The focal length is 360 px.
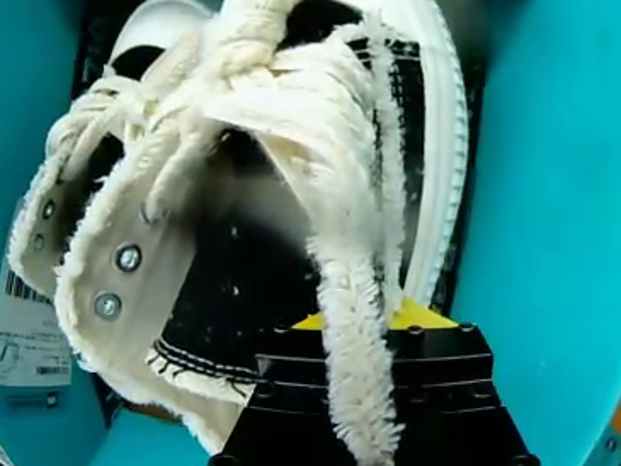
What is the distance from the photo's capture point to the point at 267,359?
0.08 m

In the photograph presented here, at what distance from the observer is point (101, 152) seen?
0.15m

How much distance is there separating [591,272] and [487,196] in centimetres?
8.1

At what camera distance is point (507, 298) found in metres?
0.15

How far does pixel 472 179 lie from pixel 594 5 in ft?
0.39

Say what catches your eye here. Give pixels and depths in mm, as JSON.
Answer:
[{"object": "shoebox", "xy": [581, 101], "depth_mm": 98}]

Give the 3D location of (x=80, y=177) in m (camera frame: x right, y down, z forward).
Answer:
(-0.115, -0.020, 0.151)

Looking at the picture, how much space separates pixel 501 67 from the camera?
0.15m

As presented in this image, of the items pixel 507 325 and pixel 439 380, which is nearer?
pixel 439 380

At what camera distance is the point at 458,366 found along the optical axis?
0.08 m

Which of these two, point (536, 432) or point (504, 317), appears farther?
point (504, 317)

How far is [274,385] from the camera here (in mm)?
80

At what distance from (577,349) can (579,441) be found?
39 mm

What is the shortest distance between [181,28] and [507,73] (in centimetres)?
16.8

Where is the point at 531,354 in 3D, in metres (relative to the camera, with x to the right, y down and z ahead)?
(0.089, 0.057, 0.126)

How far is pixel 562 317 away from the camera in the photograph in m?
0.11

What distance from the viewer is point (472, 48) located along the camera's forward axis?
17.5 centimetres

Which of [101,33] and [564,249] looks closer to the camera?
[564,249]
